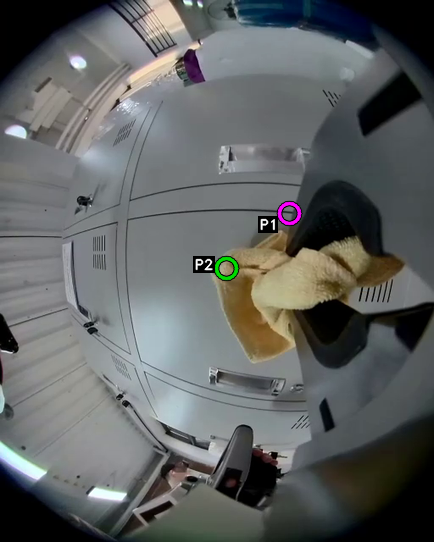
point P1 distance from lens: 0.111 m
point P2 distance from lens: 0.104 m
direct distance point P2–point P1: 0.083 m
